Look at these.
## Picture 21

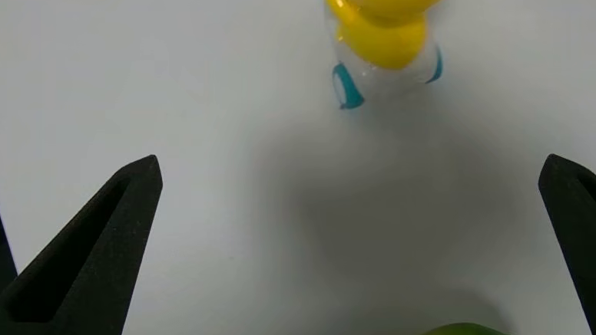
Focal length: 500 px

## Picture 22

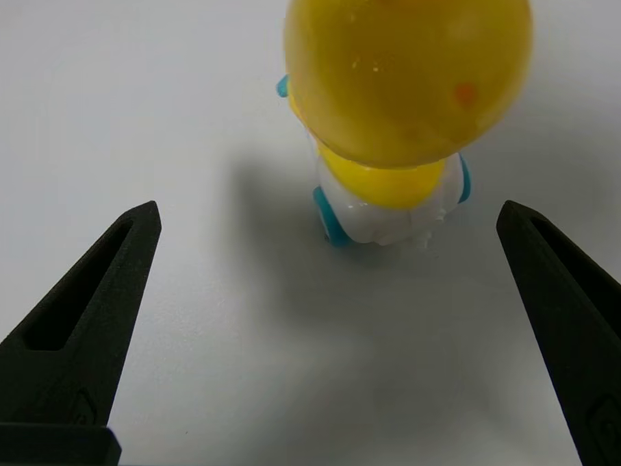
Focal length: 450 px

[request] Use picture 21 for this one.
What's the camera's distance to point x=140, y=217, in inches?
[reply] 4.5in, roughly.
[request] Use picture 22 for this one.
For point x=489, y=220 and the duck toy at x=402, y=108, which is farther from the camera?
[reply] point x=489, y=220
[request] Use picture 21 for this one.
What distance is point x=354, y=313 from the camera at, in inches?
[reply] Around 10.5in.
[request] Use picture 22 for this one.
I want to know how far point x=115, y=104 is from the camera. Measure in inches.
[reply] It's roughly 8.1in from the lens.
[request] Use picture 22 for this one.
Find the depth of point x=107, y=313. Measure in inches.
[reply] That's 3.6in.
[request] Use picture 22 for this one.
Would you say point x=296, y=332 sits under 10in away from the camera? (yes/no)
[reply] Yes.
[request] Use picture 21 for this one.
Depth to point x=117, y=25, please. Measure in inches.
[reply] Point x=117, y=25 sits about 12.0in away.
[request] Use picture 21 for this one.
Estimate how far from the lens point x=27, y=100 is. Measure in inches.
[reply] Its depth is about 11.4in.
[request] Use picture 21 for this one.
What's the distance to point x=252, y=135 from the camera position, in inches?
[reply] Close to 11.5in.
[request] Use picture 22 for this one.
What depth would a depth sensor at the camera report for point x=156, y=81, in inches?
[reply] Around 8.1in.
